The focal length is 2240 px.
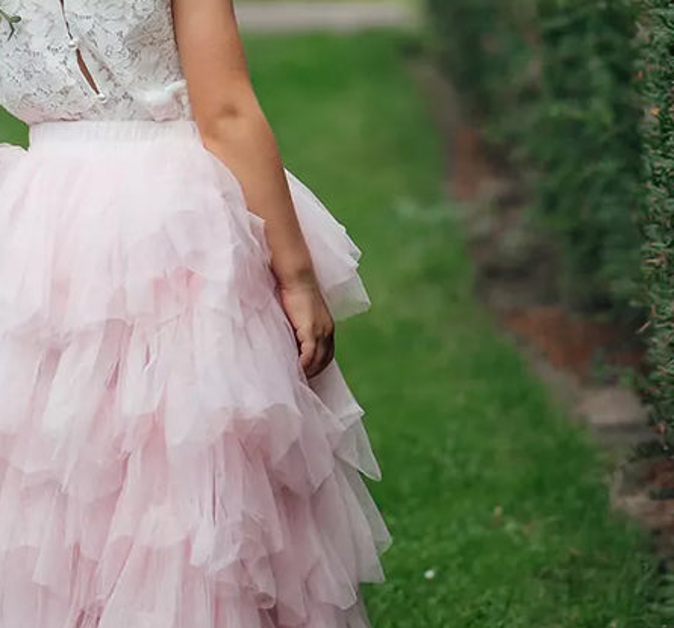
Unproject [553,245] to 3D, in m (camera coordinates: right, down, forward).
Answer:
(0.66, -0.21, 6.94)

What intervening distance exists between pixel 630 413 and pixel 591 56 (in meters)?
0.85

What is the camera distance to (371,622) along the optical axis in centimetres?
421

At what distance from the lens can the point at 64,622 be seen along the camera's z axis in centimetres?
314

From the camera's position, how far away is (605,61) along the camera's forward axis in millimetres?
4907

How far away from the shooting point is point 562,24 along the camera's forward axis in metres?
5.50

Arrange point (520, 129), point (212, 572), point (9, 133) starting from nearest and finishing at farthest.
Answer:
point (212, 572) < point (520, 129) < point (9, 133)

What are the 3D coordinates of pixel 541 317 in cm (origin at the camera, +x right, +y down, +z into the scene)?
(58, 1, 643)

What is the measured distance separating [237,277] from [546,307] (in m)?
3.55

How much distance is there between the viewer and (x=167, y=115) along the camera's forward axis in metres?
3.19

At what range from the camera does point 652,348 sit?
3988 millimetres

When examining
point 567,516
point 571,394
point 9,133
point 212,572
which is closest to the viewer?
point 212,572

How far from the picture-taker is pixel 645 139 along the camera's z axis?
12.8 feet

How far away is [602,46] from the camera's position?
16.3ft

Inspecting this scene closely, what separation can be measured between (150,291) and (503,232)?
174 inches

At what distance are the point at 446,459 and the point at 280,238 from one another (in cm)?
205

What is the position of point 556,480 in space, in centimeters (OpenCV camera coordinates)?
(48, 37, 499)

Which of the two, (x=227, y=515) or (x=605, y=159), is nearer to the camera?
(x=227, y=515)

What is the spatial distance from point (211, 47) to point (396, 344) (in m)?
3.25

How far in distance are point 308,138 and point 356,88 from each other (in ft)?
3.76

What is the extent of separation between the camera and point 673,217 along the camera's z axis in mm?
3618

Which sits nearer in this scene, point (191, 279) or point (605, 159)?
point (191, 279)

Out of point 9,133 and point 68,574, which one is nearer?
point 68,574
